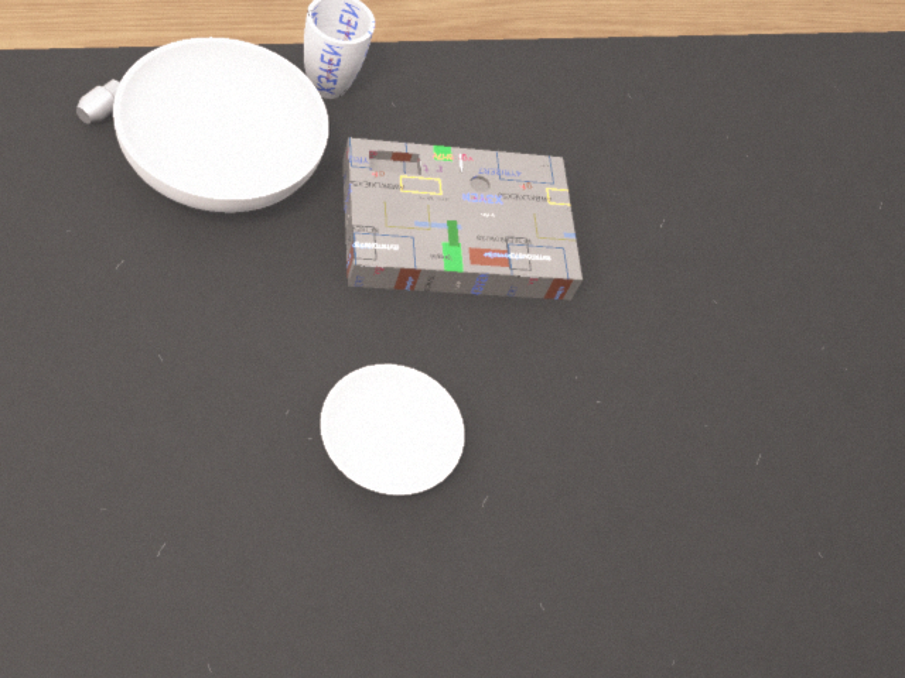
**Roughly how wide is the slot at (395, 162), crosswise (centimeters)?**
1.8

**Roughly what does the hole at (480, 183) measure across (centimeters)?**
1.4

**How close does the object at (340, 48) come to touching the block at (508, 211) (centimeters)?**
5.0

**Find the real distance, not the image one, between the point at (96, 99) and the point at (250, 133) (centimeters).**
10.1

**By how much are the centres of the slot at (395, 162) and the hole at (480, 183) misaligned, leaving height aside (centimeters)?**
5.9

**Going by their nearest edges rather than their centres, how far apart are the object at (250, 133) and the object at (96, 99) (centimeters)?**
1.4

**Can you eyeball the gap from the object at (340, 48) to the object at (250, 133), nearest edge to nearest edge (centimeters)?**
1.7

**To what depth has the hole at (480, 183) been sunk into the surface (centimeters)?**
0.3

